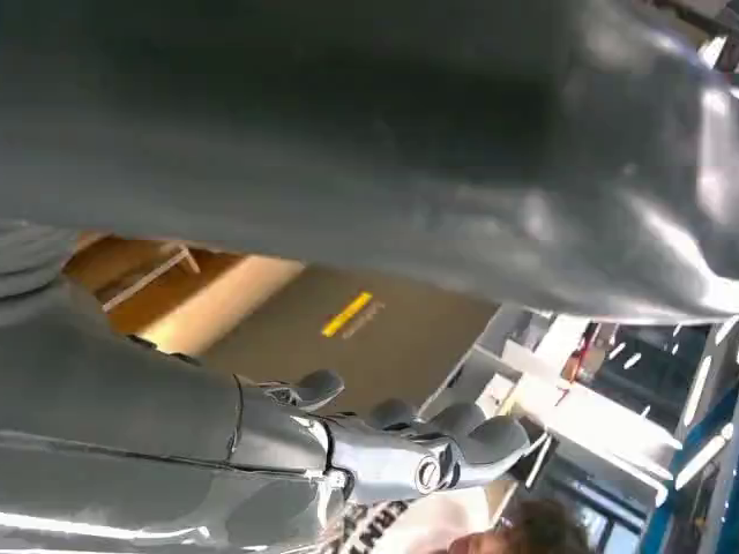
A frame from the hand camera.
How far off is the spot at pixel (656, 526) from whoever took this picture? 484.1 cm
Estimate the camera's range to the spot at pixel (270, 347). 52.8 cm
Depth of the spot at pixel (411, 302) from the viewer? 53.8 cm
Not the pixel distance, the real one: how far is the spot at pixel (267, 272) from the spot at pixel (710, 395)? 622.4 cm
